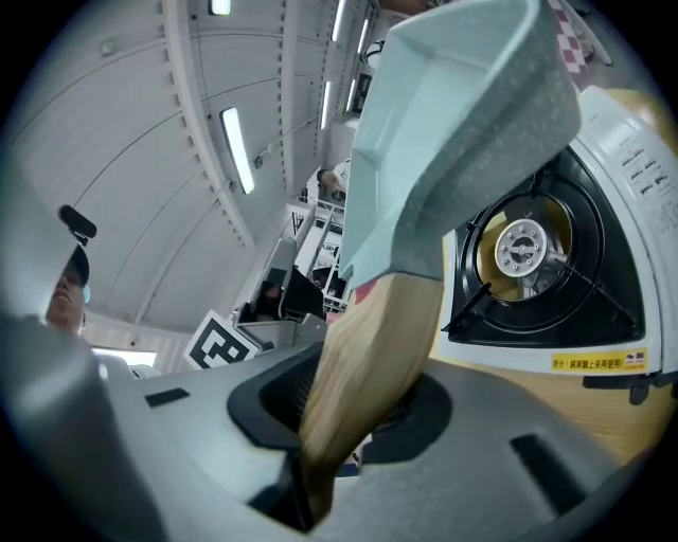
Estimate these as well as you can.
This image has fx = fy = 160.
Seen from the camera, the surface at x=311, y=293 lies at a depth of 0.23 m.
The image puts the surface at x=232, y=263 at a depth of 2.92 m.
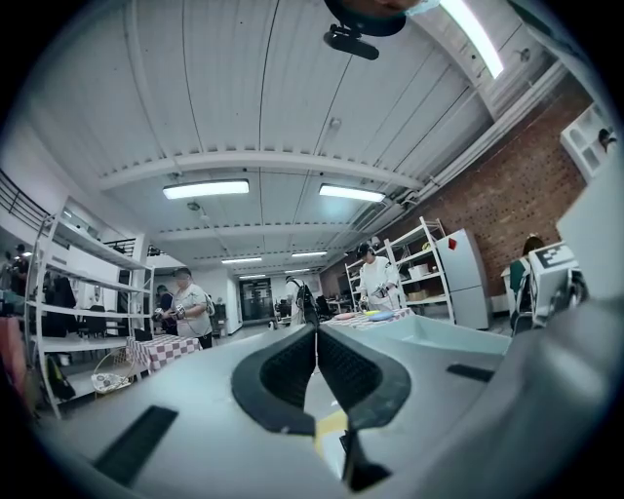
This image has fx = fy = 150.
Seen from the camera, the surface at x=283, y=226 lies at a depth of 3.69 m.
The image puts the surface at x=291, y=152 at a depth of 1.82 m.
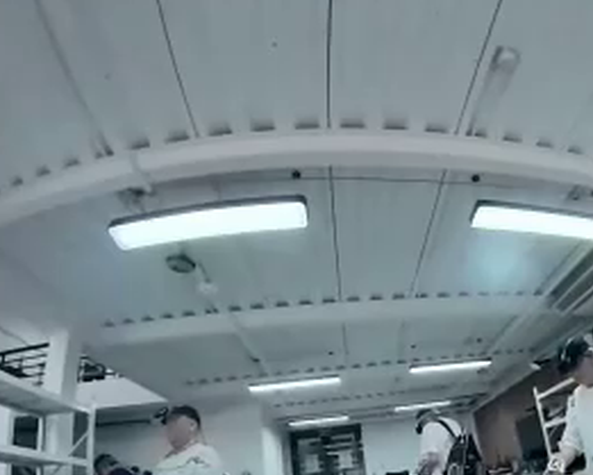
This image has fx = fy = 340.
Seen from the camera, the surface at x=450, y=292 lies at a depth of 3.51 m.
The image puts the surface at x=235, y=207 at a depth of 2.15 m.
